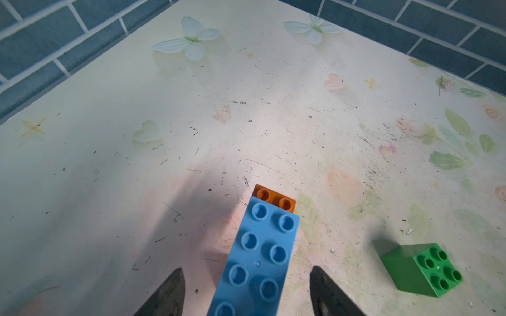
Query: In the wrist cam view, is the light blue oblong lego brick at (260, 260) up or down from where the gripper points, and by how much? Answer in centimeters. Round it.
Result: Up by 1cm
